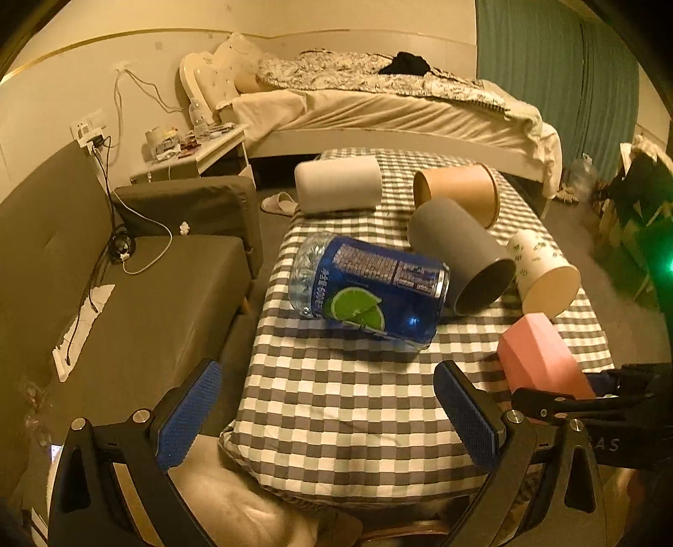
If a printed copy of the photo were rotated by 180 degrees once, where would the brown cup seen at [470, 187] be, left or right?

left

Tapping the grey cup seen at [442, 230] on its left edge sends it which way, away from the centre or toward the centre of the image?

away from the centre

